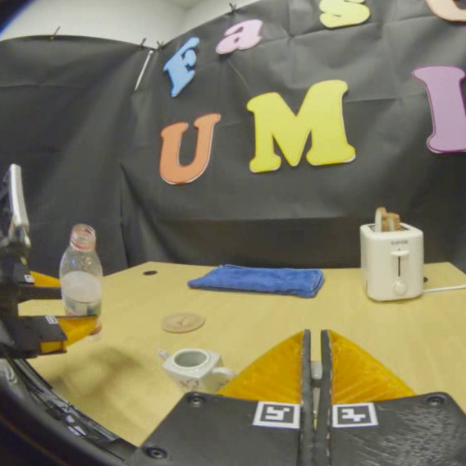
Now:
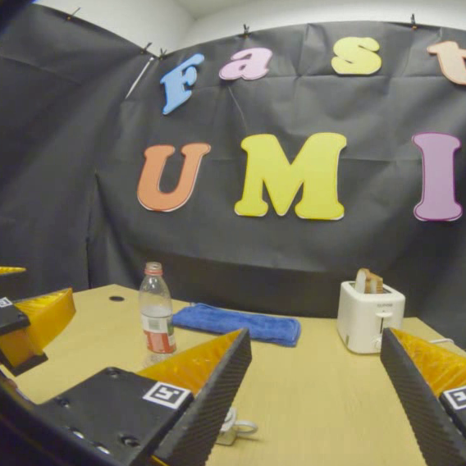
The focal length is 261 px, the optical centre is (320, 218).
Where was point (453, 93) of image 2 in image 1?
[448, 29]
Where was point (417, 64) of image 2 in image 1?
[406, 8]
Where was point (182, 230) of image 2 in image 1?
[205, 197]
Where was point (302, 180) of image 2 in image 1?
[309, 128]
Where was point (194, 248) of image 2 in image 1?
[217, 213]
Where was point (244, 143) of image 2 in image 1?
[249, 105]
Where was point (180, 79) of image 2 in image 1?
[182, 63]
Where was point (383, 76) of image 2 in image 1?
[374, 23]
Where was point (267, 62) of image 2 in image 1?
[258, 31]
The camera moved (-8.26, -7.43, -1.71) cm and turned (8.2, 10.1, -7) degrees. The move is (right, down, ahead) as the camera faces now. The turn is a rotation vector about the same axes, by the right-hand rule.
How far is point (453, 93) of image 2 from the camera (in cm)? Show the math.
In image 1: (448, 29)
Lens distortion: too large to triangulate
Estimated depth ~ 76.0 cm
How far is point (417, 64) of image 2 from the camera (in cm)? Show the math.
In image 1: (406, 8)
Lens distortion: too large to triangulate
Estimated depth ~ 82.2 cm
